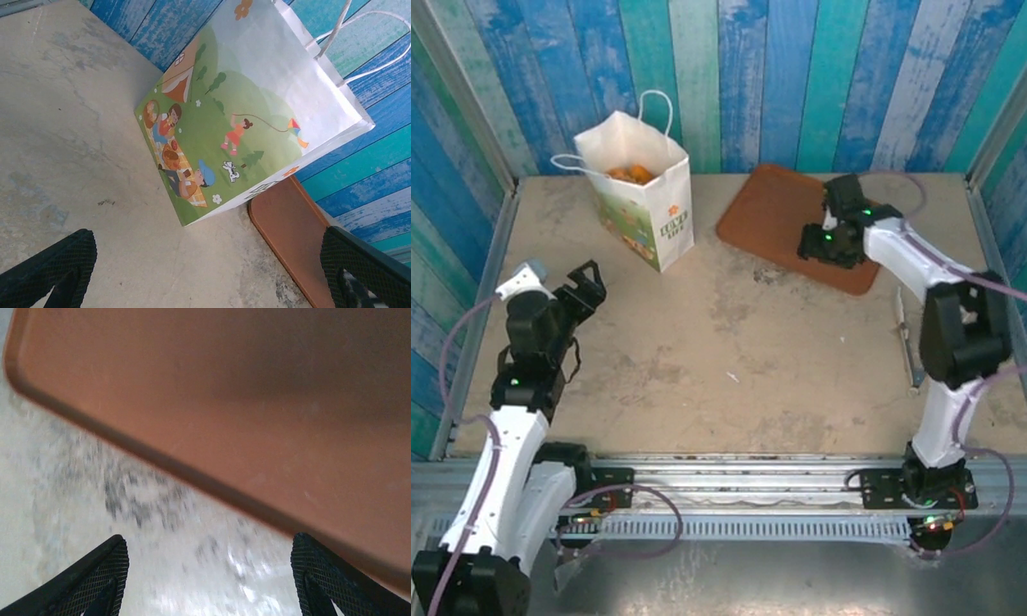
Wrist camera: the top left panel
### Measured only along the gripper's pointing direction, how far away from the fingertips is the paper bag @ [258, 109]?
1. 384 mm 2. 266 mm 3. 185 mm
3

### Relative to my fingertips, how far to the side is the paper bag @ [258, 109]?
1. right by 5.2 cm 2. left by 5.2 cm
1

